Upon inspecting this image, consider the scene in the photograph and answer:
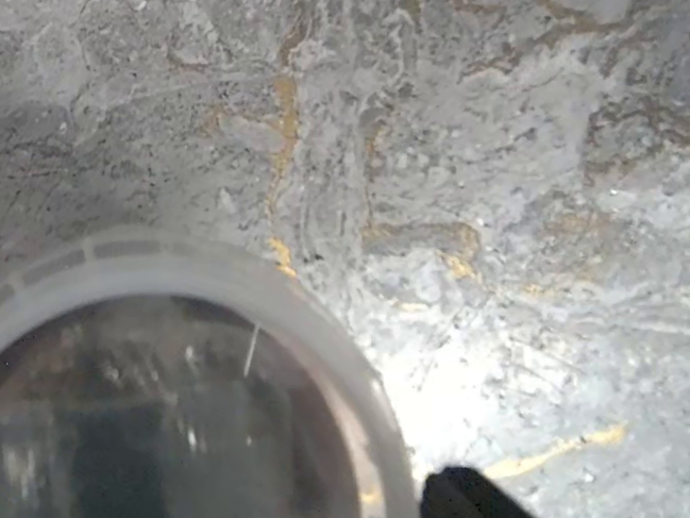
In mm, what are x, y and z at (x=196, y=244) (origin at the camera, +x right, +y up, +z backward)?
(-31, 3, -151)

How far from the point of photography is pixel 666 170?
0.183m

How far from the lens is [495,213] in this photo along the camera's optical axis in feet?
0.564

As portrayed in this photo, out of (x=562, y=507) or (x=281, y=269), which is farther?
(x=562, y=507)

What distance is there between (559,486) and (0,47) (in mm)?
148

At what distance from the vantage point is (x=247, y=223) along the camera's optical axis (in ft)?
0.506

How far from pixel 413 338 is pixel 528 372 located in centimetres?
2.6

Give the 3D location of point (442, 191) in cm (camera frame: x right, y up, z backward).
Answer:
(1.9, 1.4, -16.7)

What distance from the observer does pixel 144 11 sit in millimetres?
140

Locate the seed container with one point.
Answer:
[147, 494]

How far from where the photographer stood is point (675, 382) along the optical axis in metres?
0.191

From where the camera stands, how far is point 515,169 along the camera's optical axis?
0.564ft

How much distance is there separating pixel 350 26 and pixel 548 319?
73 millimetres

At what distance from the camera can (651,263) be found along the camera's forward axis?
0.185 meters

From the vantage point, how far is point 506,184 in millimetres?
172

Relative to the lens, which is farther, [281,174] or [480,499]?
[281,174]
